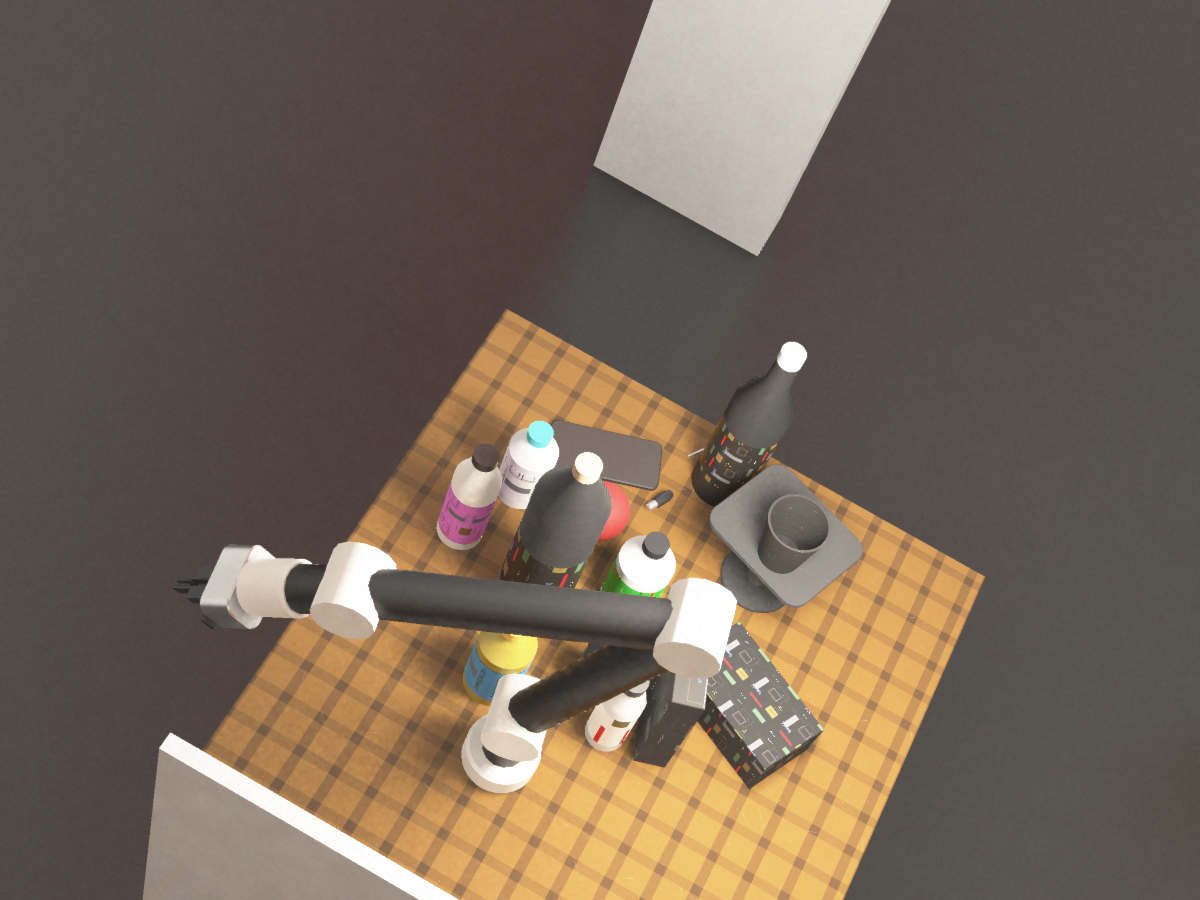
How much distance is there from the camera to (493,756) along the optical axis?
216.2 cm

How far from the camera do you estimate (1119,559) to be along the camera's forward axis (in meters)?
3.685

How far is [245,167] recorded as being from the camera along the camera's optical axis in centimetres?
367.8

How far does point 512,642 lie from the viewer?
7.047 feet

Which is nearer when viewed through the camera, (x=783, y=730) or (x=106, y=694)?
(x=783, y=730)

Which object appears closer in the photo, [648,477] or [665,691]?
[665,691]

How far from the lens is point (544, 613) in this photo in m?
1.864

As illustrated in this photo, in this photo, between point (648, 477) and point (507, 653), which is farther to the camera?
point (648, 477)

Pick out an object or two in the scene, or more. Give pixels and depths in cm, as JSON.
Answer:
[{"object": "plug", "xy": [659, 500], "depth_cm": 242.7}]

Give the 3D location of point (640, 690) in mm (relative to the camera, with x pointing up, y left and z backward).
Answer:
(-263, -44, -2137)

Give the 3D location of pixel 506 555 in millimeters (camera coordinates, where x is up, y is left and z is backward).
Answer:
(-127, 112, -2354)

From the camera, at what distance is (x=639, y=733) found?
88.84 inches

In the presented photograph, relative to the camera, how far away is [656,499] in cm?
242.7

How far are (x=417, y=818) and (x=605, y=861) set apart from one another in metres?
0.216

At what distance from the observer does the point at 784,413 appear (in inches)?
90.40

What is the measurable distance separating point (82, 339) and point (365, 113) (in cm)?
75.7

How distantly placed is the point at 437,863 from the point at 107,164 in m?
1.910

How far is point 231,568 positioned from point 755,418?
2.139 feet
